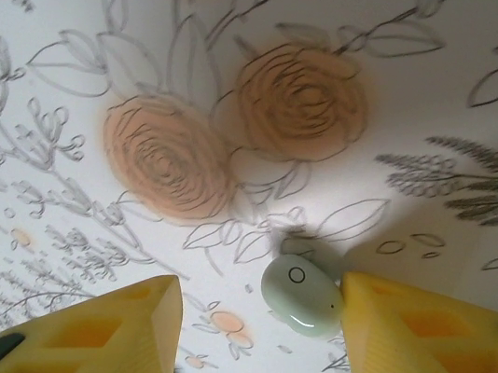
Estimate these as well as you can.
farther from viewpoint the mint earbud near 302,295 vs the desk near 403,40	the mint earbud
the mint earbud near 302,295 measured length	2.2 centimetres
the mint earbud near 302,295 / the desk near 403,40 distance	6.1 centimetres
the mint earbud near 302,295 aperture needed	1.6 centimetres
